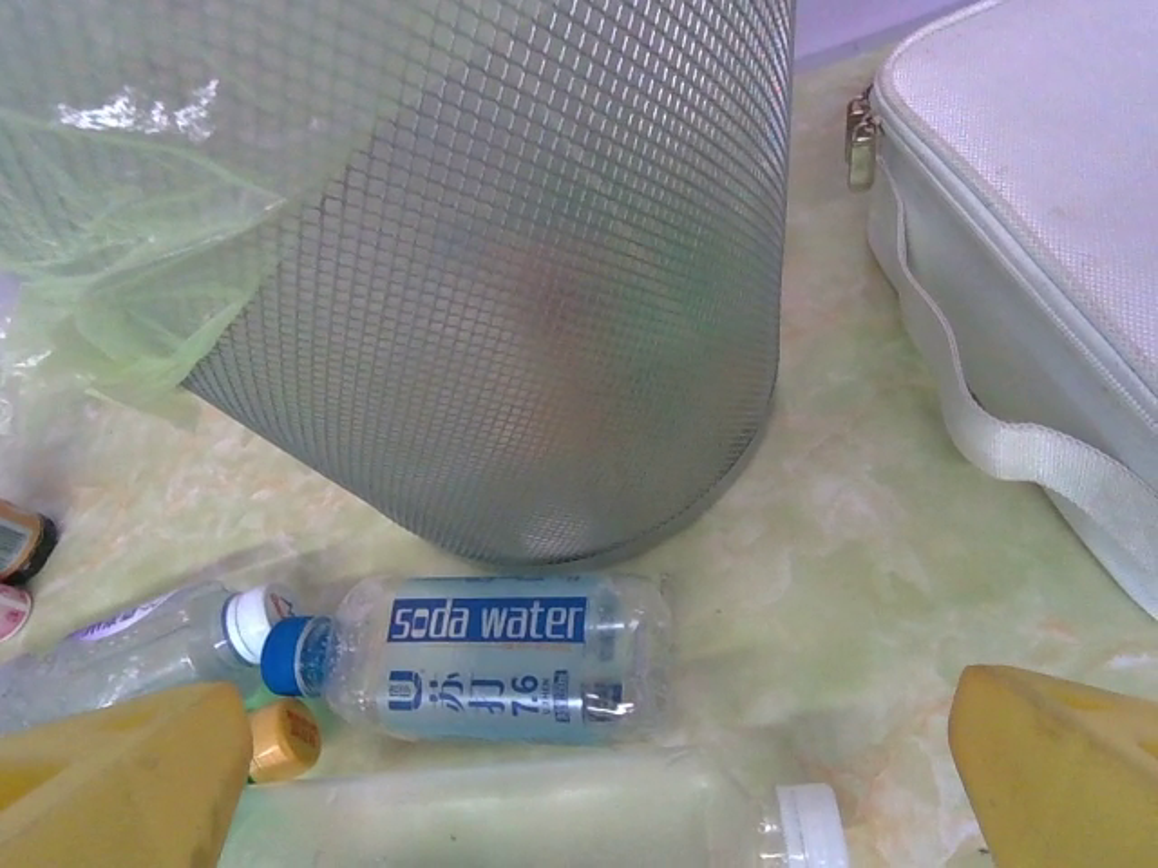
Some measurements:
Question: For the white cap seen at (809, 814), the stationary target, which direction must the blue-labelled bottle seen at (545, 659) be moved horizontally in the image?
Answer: right

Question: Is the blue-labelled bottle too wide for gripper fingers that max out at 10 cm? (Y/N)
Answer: N

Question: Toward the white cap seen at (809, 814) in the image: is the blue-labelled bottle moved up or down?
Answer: down

